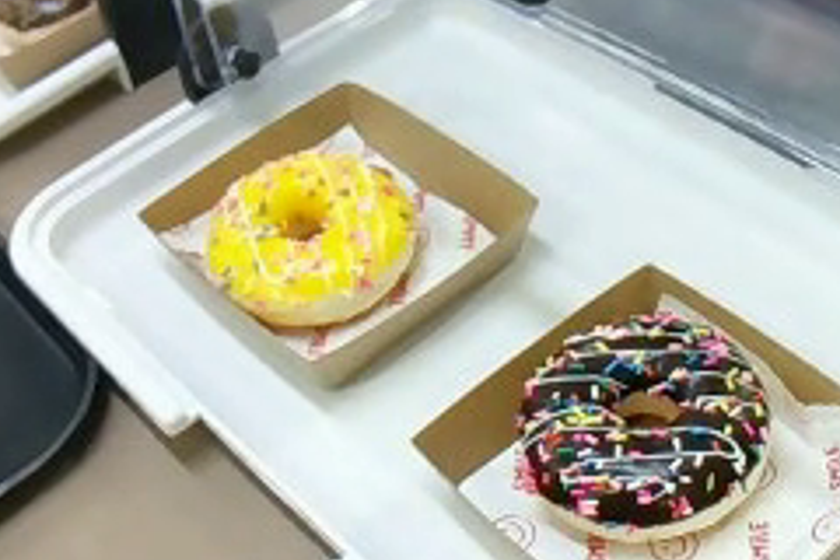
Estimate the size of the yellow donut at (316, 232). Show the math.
True size ≈ 8.9 cm
Edges: (243, 305), (380, 169)
Size in the image = sqrt((380 - 243)^2 + (305 - 169)^2) = 193 px
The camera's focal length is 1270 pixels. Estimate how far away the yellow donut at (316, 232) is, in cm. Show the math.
Distance = focal length * true size / size in the image = 1270 * 8.9 / 193 = 58.6 cm
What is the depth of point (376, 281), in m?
0.537
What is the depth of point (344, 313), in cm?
53.5
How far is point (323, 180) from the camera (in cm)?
57.0
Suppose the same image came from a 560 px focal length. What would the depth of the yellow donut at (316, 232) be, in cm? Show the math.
Distance = focal length * true size / size in the image = 560 * 8.9 / 193 = 25.8 cm
